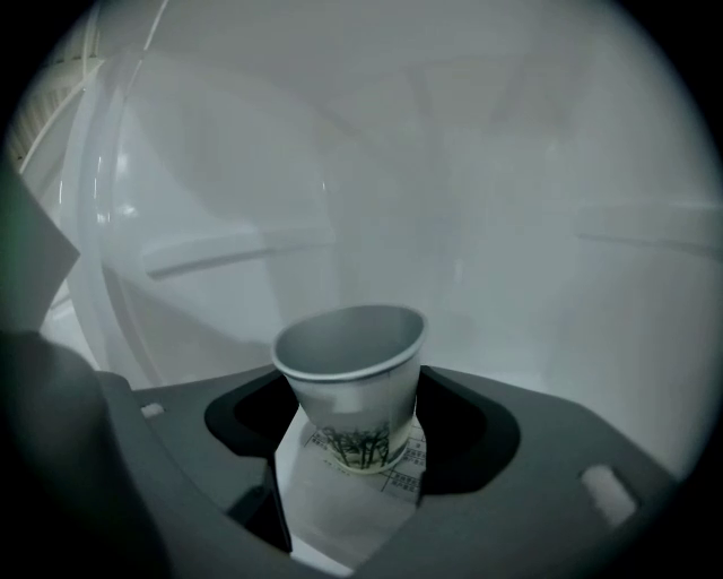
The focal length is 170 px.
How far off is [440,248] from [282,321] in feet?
0.445

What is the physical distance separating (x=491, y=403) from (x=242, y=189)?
0.576ft

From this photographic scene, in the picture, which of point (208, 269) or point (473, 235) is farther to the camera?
point (473, 235)

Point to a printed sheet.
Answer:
[400, 486]

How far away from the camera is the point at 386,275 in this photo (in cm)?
14.7

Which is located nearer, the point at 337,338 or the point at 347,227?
the point at 337,338

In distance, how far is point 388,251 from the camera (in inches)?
5.55

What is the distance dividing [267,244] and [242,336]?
0.222 feet

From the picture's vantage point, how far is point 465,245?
0.114 meters

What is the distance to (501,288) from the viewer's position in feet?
0.361

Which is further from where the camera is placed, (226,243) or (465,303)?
(465,303)

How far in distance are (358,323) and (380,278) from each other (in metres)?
0.063

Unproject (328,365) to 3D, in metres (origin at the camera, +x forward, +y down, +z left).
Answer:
(0.093, 0.046, 0.019)

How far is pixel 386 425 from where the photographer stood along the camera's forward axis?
6.4 centimetres

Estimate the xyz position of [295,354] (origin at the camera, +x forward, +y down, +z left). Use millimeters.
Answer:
(81, 35, 33)

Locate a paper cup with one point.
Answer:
(350,373)

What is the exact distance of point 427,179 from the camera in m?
0.111

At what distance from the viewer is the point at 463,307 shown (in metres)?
0.127

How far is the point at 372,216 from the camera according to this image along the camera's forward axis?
0.451 feet
